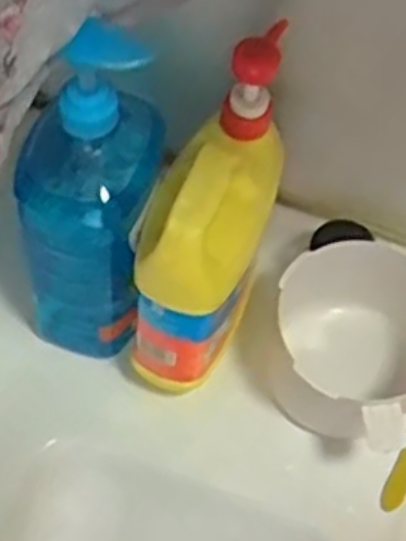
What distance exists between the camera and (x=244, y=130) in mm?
612

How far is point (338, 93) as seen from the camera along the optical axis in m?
0.76

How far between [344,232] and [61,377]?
248mm

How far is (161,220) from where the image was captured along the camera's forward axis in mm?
555

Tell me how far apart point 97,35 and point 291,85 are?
0.27m

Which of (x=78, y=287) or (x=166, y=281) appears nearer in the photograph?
(x=166, y=281)

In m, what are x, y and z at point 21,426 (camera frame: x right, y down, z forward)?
(-0.140, 0.120, 0.683)

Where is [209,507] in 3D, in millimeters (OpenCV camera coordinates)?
(6, 185, 692)

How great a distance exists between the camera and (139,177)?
0.59 meters

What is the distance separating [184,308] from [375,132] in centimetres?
28.3

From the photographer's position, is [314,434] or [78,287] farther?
[314,434]

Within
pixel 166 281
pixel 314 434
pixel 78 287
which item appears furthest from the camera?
pixel 314 434

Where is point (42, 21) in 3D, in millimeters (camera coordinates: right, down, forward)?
(-76, -115, 440)

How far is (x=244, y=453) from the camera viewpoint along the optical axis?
2.313 feet

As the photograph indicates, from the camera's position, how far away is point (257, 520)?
69.2 centimetres

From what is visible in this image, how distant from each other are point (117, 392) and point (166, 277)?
0.17 metres

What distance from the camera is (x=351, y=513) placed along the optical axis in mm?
693

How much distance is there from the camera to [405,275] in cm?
69.1

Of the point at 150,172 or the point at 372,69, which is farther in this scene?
the point at 372,69

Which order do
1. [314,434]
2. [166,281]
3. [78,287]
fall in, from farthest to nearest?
[314,434] > [78,287] > [166,281]

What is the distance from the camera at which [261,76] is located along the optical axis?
0.57 meters

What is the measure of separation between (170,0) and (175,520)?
0.37 m

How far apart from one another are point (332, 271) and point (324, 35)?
0.17m
